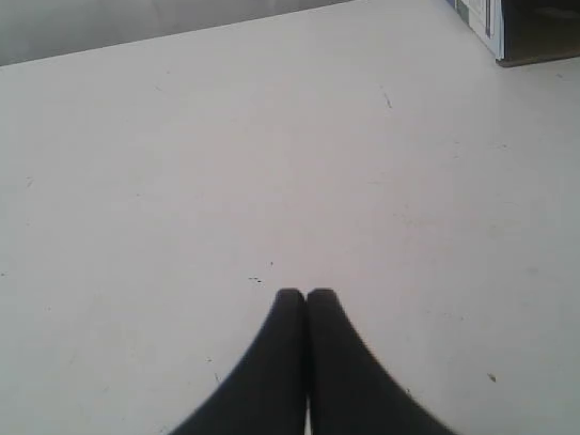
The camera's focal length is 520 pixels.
<question>depth of point (456, 199)
Use a full sentence.</question>
<answer>From where the picture was taken, point (456, 199) is about 35.1cm away.</answer>
<question>Which of these two is further from the camera: point (157, 15), point (193, 342)? Use a full sentence.</question>
<answer>Of point (157, 15) and point (193, 342), the one sitting further away is point (157, 15).</answer>
<question>Depth ordering question: point (217, 249) in front of point (338, 98) relative to the camera?</question>
<answer>Yep</answer>
